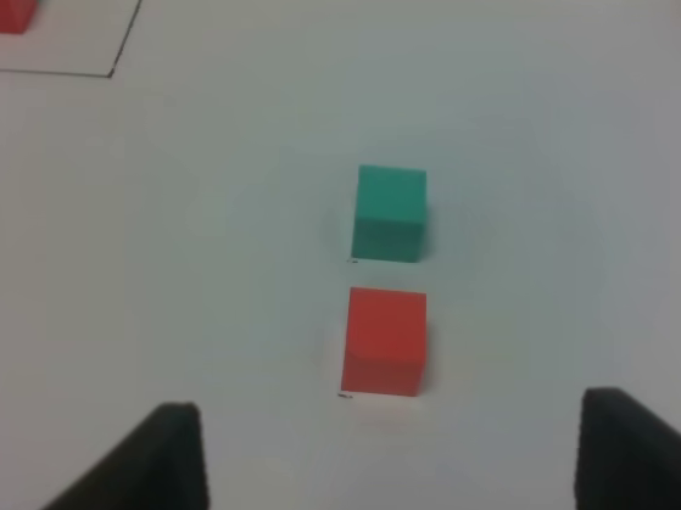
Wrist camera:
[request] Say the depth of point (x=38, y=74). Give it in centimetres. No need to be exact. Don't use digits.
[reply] Fifty-three centimetres
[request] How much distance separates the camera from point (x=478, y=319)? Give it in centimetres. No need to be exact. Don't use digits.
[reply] Forty-two centimetres
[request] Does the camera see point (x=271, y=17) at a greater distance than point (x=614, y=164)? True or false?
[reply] True
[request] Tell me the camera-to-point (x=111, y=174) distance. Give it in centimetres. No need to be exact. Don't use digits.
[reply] Forty-seven centimetres
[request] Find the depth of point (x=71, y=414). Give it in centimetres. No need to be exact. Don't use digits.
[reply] Thirty-seven centimetres
